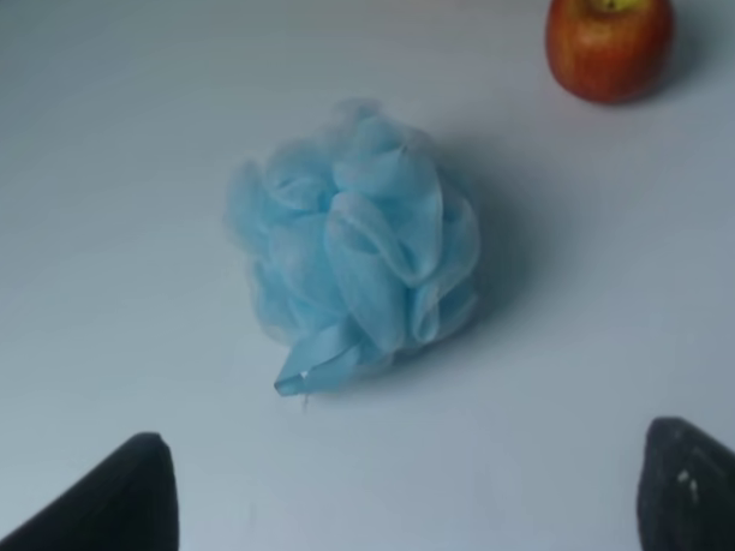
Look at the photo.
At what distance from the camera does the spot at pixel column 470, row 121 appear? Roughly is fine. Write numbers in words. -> Fifty centimetres
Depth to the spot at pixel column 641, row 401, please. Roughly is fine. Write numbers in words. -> Forty-one centimetres
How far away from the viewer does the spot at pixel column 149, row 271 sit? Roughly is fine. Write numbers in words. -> Forty-six centimetres
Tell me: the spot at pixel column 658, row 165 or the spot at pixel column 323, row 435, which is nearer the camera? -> The spot at pixel column 323, row 435
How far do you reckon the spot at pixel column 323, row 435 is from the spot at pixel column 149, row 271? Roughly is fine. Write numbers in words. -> Fifteen centimetres
